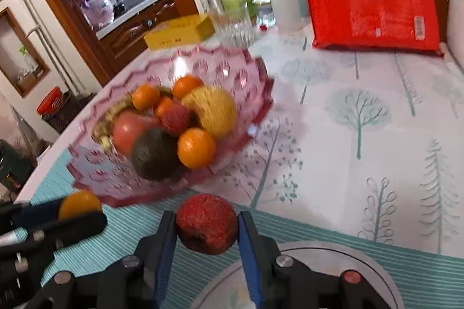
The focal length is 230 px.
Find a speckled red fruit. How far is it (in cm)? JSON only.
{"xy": [206, 220], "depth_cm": 10.8}
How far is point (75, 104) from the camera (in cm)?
124.2
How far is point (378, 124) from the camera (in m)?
0.228
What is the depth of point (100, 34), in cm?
111.7
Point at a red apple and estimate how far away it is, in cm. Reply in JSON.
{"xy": [131, 124], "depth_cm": 27.6}
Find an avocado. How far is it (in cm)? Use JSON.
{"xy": [154, 158], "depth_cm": 23.3}
